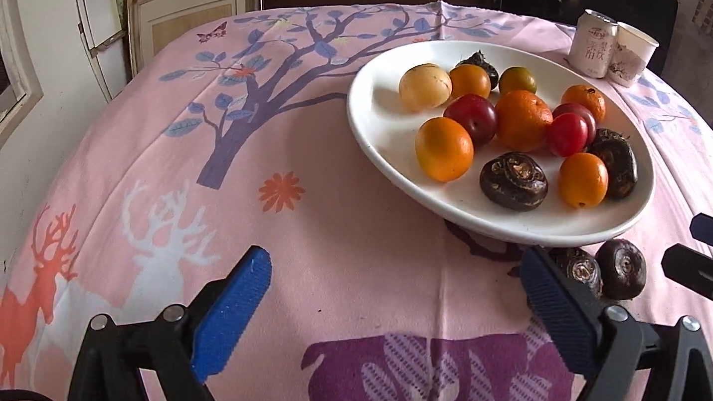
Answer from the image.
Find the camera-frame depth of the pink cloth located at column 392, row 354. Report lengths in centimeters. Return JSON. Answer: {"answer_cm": 12.5}
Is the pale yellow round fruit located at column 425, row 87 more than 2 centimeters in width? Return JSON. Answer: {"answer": true}
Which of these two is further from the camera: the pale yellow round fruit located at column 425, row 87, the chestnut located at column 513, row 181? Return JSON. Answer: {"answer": "pale yellow round fruit"}
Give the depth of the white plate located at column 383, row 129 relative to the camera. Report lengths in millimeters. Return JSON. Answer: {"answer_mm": 221}
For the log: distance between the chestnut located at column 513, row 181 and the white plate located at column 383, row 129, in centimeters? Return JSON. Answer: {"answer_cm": 10.0}
